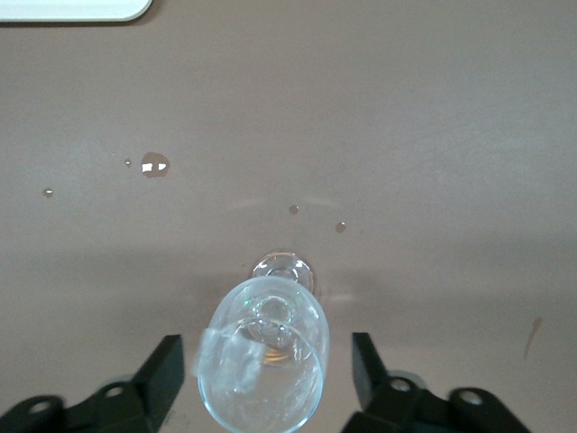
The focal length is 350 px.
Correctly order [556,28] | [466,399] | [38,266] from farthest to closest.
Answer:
[38,266] > [556,28] > [466,399]

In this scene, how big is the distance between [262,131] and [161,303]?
0.215 m

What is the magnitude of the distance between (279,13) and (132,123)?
19.1 cm

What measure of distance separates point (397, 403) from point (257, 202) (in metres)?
0.284

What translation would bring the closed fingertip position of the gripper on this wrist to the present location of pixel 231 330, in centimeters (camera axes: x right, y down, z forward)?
(-2.8, 1.4, 6.5)

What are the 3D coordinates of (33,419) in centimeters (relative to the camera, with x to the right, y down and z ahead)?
(-7.0, 5.5, 9.5)

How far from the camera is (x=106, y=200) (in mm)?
375

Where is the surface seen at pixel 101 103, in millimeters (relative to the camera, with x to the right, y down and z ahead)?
(-202, -123, 370)

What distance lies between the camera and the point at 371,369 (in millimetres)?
119

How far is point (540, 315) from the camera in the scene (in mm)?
360

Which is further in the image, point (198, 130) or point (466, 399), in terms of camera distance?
point (198, 130)

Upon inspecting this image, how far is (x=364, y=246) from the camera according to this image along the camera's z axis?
365 mm

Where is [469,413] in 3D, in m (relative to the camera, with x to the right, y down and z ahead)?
(0.048, 0.053, 0.093)

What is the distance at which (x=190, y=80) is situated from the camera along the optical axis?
36.4 centimetres

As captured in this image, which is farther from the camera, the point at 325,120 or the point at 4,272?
the point at 4,272

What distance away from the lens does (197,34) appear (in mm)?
361

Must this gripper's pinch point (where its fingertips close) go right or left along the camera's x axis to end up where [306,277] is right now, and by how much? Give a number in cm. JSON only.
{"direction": "right", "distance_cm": 2.8}

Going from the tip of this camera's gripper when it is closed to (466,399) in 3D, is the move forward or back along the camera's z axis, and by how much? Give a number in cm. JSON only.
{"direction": "back", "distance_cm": 6.5}

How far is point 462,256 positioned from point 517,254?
56 millimetres

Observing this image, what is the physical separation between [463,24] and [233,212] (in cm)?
30.2

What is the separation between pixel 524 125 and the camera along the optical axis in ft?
1.152

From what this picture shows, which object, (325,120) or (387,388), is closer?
(387,388)

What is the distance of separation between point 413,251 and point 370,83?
0.179 m

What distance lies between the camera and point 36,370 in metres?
0.390

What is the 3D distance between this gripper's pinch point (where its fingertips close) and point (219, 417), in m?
0.062

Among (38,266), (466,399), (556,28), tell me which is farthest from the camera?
(38,266)

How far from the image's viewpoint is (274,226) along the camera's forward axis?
0.368 m
